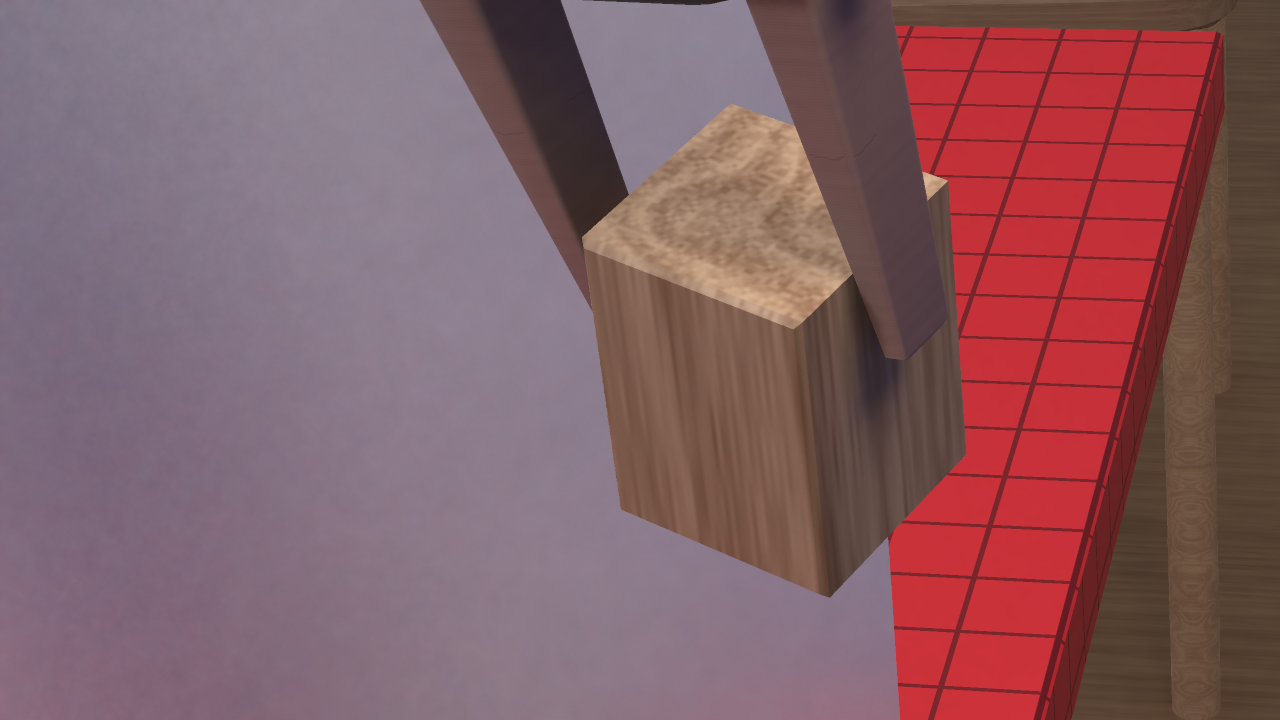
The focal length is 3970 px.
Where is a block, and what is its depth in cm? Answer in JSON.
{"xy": [763, 362], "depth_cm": 63.8}
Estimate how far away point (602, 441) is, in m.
0.854
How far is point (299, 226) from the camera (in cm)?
79.7
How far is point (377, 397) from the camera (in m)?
0.822
